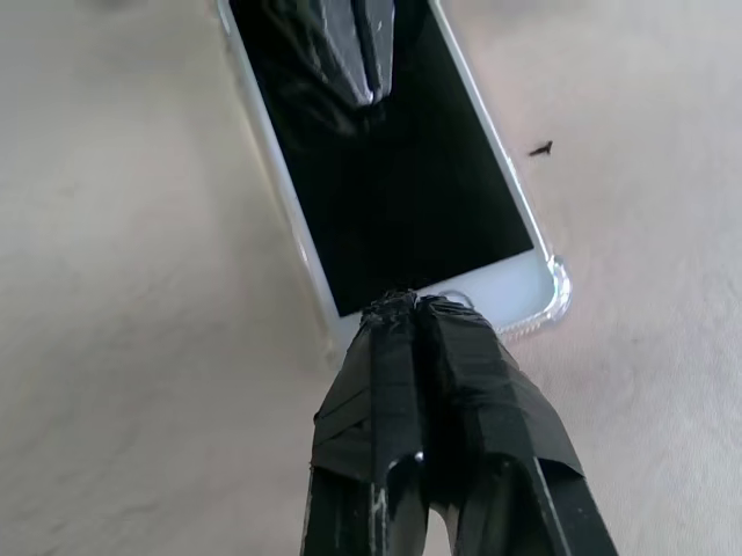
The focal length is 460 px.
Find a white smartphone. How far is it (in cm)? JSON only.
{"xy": [452, 182], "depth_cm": 11.6}
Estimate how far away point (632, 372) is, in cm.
10.9
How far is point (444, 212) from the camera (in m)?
0.115
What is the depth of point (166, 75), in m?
0.120
